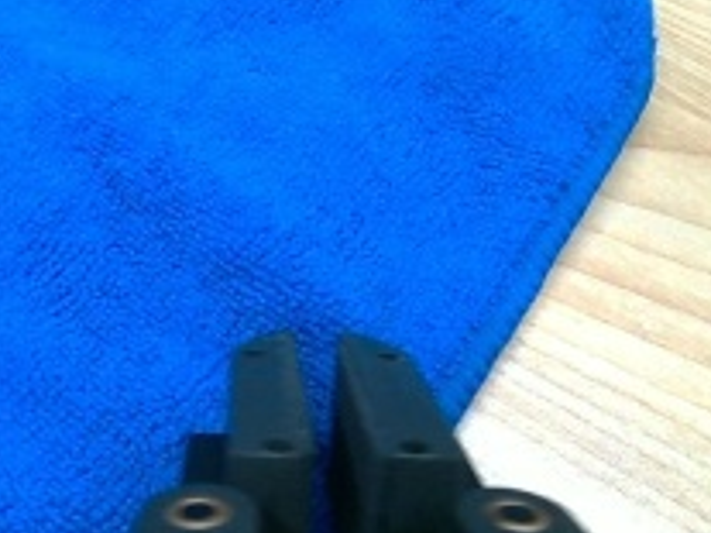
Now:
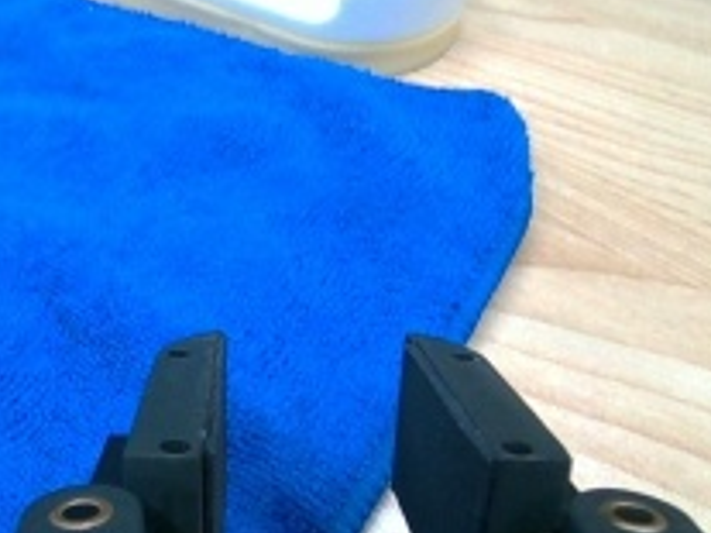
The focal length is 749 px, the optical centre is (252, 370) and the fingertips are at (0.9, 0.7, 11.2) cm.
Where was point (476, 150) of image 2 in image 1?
[591, 8]
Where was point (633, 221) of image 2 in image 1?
out of view
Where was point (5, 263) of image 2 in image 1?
[46, 117]
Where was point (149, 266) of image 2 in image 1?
[210, 128]
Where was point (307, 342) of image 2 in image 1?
[389, 221]
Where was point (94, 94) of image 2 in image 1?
out of view
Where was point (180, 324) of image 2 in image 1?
[246, 194]
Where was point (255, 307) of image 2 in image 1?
[331, 180]
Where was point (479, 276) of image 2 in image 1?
[591, 154]
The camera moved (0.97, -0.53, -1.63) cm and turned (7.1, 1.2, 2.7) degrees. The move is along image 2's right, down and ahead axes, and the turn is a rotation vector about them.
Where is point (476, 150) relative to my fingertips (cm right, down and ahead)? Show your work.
In image 1: (591, 8)
Lens distortion: small
With the camera's turn undone = (591, 8) rotated by (-7.1, -1.2, -2.7) degrees = (542, 105)
Shift in x = 542 − 476 = 66 px
Pixels from centre = 542 − 252 = 290 px
Depth = (focal length × move right − pixels from centre × move ahead) / shift = (749 × 0.97 − 290 × (-1.63)) / 66 = (726.53 − (-472.7)) / 66 = 1199.23 / 66 = 18.2 cm
Right of the camera = (x − centre x) × depth / focal length = (476 − 252) × 18.2 / 749 = 5.4 cm
Down from the camera = (y − centre y) × depth / focal length = (150 − 370) × 18.2 / 749 = -5.3 cm
Offset = (right, down, depth) − fingertips = (5.4, -5.3, 18.2) − (0.9, 0.7, 11.2) = (4.5, -6.0, 7.0) cm
Would the fingertips close on that exact spot? no
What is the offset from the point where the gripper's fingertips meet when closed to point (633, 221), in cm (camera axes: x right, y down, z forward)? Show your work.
In image 1: out of view, so can't triangulate
Estimated depth ≈ 17.8 cm
Right of the camera = (x − centre x) × depth / focal length = (633 − 252) × 17.8 / 749 = 9.1 cm
Down from the camera = (y − centre y) × depth / focal length = (221 − 370) × 17.8 / 749 = -3.5 cm
Offset = (right, down, depth) − fingertips = (9.1, -3.5, 17.8) − (0.9, 0.7, 11.2) = (8.2, -4.2, 6.6) cm
Would the fingertips close on that exact spot? no
